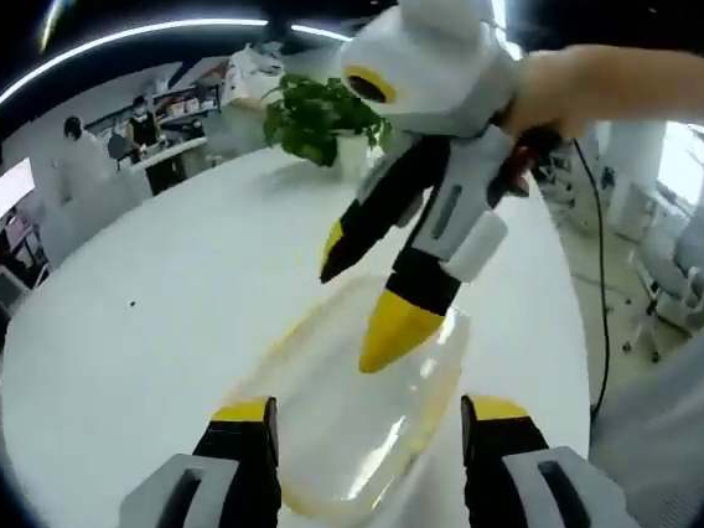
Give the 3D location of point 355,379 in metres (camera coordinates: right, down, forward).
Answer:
(0.002, 0.102, 0.217)

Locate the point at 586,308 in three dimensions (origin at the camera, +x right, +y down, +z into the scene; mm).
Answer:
(1540, 270, 1195)

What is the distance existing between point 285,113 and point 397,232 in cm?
39.4

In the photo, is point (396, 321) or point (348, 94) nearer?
point (396, 321)

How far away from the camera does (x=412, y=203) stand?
0.564 feet

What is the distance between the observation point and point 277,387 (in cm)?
21.2

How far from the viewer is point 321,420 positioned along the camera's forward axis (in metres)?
0.186

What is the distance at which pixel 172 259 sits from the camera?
39.3 cm

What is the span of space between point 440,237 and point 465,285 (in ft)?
0.771

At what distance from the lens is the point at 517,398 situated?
0.183 meters

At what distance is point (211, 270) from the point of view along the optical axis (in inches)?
14.14

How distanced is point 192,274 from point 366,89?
0.369 metres

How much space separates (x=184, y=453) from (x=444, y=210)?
0.884ft

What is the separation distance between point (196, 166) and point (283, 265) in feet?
10.300

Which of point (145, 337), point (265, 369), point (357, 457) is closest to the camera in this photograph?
point (357, 457)

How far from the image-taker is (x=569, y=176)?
216.7 cm

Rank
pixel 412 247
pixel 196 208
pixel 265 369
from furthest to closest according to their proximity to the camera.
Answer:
pixel 196 208 → pixel 265 369 → pixel 412 247

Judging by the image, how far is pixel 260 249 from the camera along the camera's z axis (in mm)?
398

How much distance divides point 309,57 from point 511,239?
5.557 metres

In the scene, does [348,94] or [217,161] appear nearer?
[348,94]

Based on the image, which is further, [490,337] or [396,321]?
[490,337]

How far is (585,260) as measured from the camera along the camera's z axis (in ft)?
5.230

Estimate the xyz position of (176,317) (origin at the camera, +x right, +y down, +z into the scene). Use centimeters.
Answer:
(-23.0, 6.6, 28.2)
